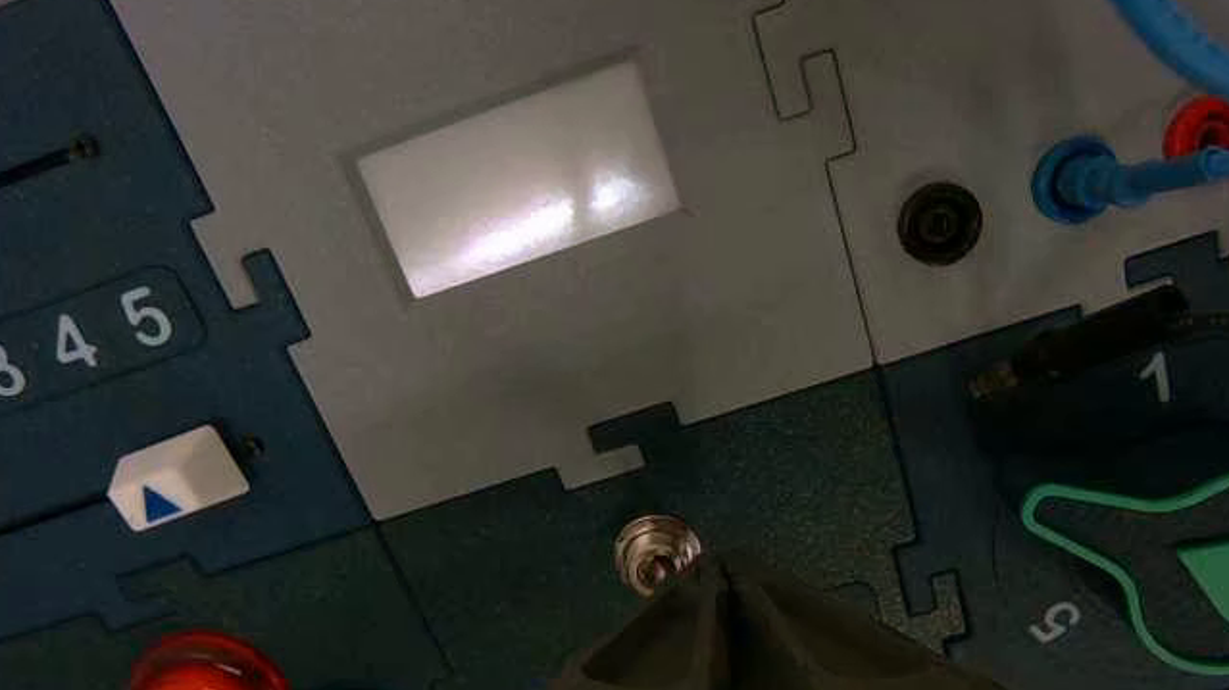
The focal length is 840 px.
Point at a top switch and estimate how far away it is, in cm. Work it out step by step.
Pixel: (654, 552)
Edge pixels: (620, 573), (688, 526)
Apparent span = √((688 − 620)² + (573 − 526)²) = 83 px
Physical span ≈ 1.6 cm
Depth = focal length × physical span / apparent span = 840 × 1.6 / 83 = 16.2 cm
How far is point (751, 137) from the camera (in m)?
0.136
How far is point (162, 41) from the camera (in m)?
0.129
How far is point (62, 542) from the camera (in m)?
0.160
